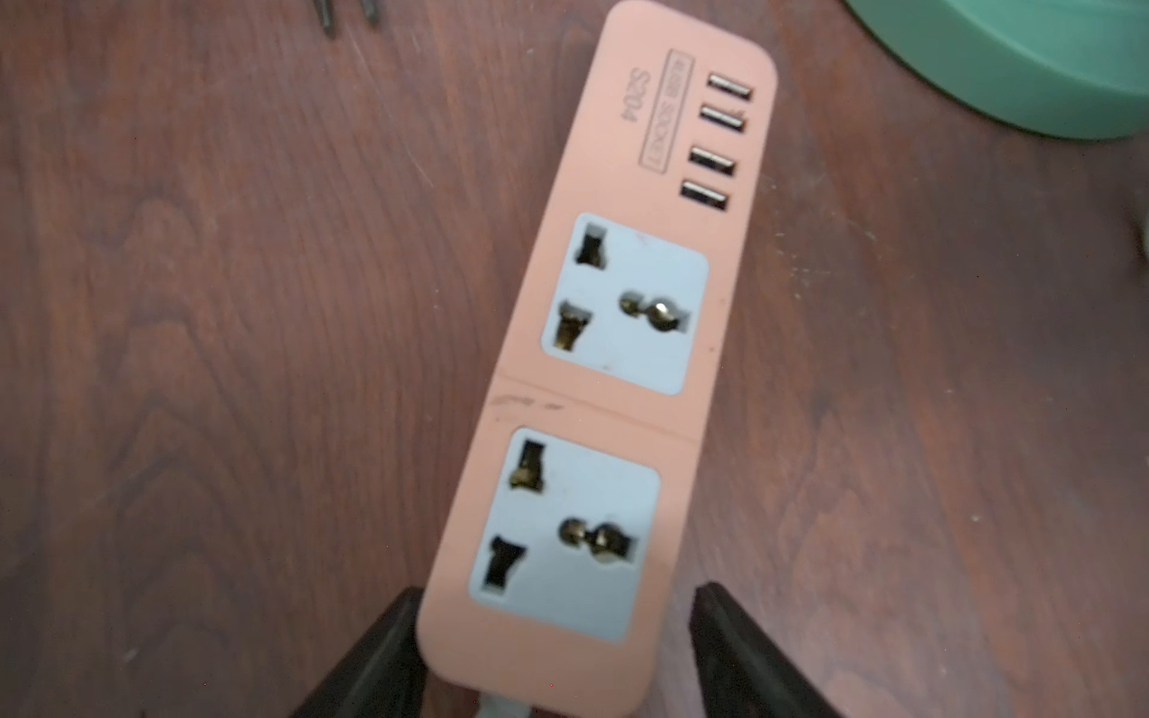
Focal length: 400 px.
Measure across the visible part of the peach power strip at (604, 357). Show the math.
True size ≈ 4.6 cm
Edge pixels: (508, 328), (712, 390)
Apparent size = √((712 - 508)² + (390 - 328)²) = 213 px
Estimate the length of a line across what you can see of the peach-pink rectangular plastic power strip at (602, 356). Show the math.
True size ≈ 4.6 cm
Edge pixels: (509, 328), (712, 390)
Apparent size = √((712 - 509)² + (390 - 328)²) = 212 px
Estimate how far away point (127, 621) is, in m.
0.094
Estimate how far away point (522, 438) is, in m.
0.079
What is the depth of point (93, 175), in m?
0.107
